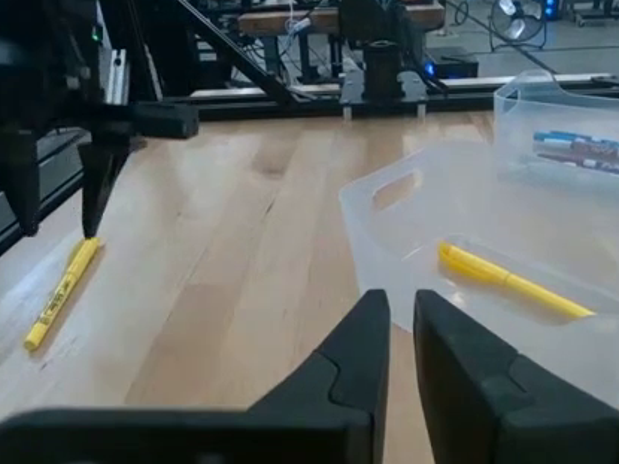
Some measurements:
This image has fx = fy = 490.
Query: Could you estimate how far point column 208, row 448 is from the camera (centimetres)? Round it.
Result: 3 cm.
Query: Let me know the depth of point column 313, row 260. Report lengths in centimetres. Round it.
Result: It's about 40 cm away.
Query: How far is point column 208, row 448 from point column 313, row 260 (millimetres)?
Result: It's about 366 mm.
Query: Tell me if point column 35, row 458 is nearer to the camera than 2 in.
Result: yes
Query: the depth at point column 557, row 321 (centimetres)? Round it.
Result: 30 cm, roughly.
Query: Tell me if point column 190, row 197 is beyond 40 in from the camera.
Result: no
